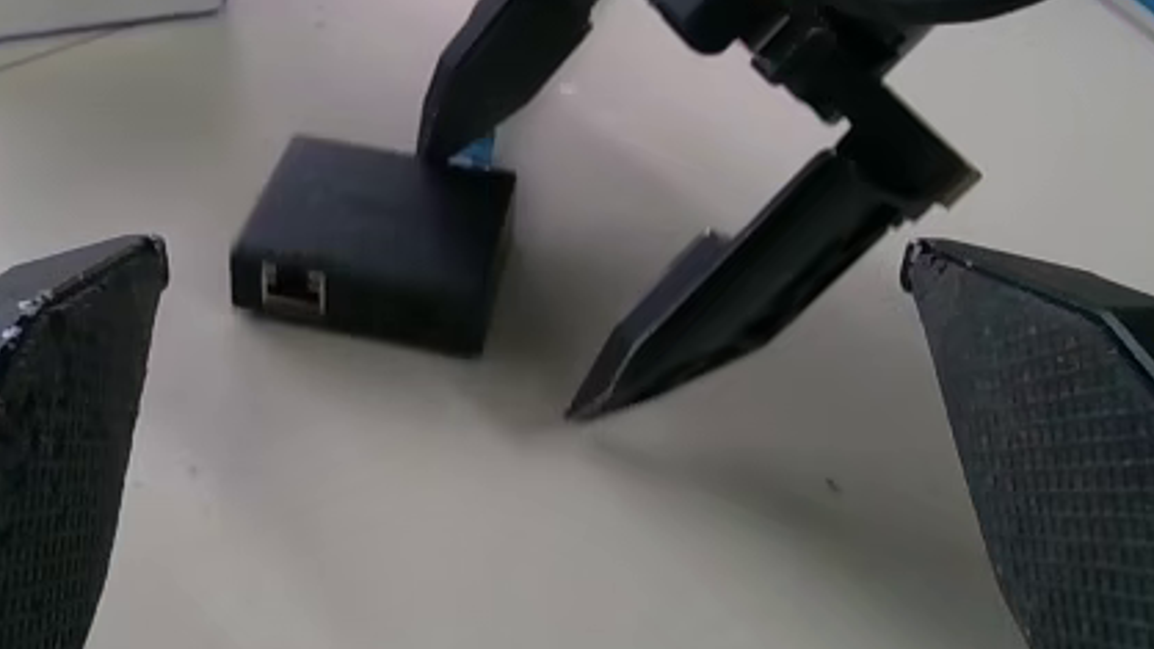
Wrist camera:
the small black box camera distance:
0.23m
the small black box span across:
0.05m
